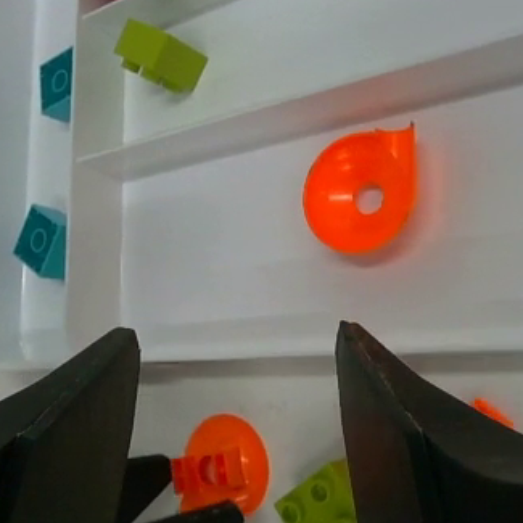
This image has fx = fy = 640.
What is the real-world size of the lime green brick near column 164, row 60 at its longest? About 1.7 in, I think.
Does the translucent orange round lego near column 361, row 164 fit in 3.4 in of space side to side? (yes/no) Yes.
